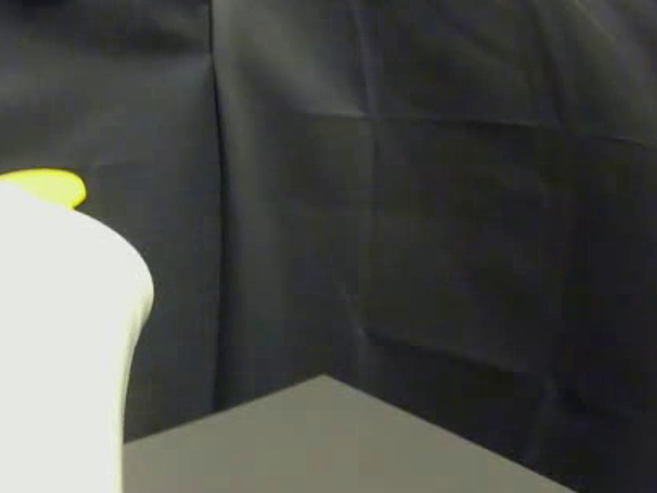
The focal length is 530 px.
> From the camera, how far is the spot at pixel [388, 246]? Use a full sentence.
The distance from the camera to the spot at pixel [388, 246] is 83.3 cm.
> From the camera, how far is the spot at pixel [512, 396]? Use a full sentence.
The distance from the camera to the spot at pixel [512, 396] is 71.8 cm.
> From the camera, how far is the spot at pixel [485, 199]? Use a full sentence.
The distance from the camera to the spot at pixel [485, 199] is 73.8 cm.
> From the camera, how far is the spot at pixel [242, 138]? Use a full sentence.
The distance from the camera to the spot at pixel [242, 138] is 89.7 cm.
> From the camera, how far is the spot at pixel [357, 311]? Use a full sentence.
The distance from the camera to the spot at pixel [357, 311] is 86.9 cm.
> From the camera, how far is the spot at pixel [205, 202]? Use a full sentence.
The distance from the camera to the spot at pixel [205, 202] is 88.6 cm.
